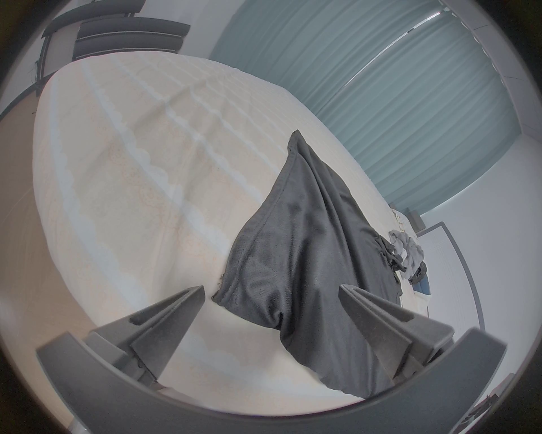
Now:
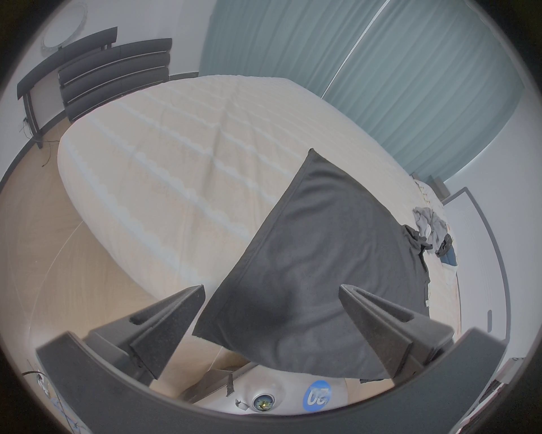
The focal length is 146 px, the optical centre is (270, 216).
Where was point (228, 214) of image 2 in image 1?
[151, 155]
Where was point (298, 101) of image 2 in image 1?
[289, 105]
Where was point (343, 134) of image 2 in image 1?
[327, 144]
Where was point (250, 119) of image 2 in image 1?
[228, 95]
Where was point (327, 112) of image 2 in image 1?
[315, 124]
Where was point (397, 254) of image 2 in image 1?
[372, 269]
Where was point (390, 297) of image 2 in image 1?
hidden
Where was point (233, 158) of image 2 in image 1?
[189, 113]
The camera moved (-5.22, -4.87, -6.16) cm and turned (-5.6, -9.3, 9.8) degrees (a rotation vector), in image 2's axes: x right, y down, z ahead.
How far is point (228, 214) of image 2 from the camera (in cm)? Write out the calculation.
Match in image 1: (151, 155)
Lens distortion: too large to triangulate
Depth by eye ≈ 18.5 cm
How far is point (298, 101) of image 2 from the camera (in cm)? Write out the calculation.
Match in image 1: (289, 105)
Lens distortion: too large to triangulate
Depth by eye ≈ 59.7 cm
